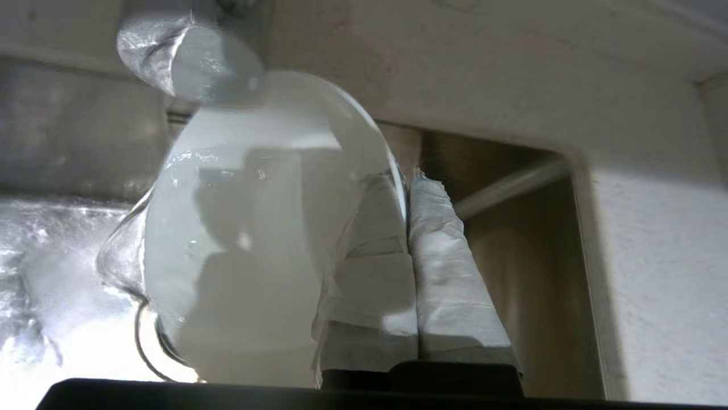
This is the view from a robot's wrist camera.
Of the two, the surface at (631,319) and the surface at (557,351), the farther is the surface at (557,351).
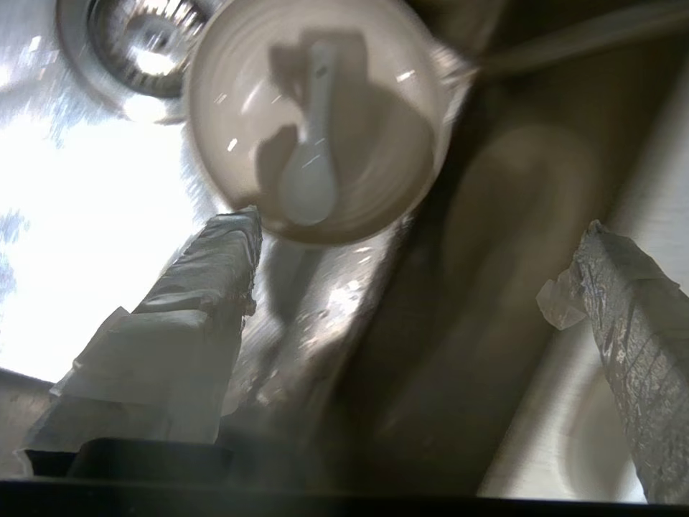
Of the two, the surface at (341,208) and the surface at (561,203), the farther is the surface at (341,208).
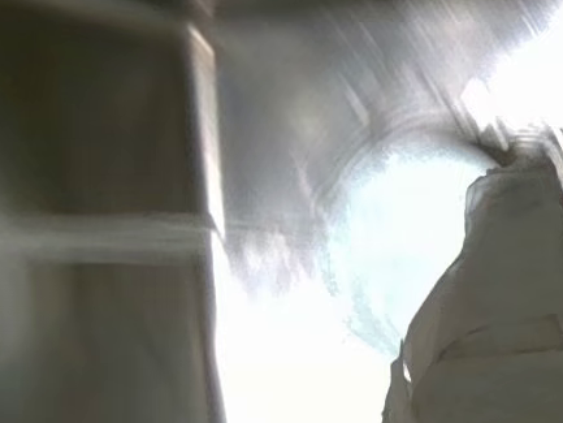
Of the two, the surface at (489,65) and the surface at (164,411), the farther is the surface at (164,411).
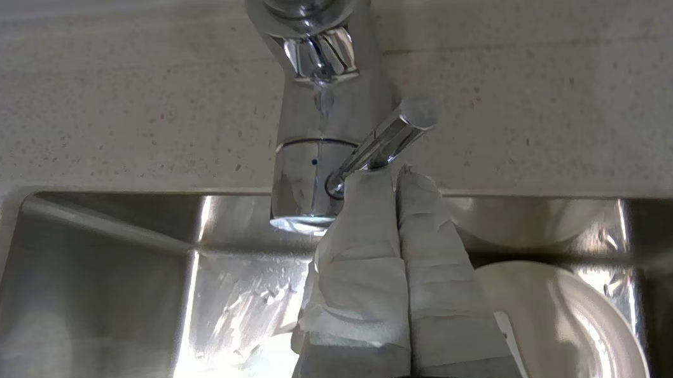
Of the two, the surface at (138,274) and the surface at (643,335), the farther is the surface at (138,274).
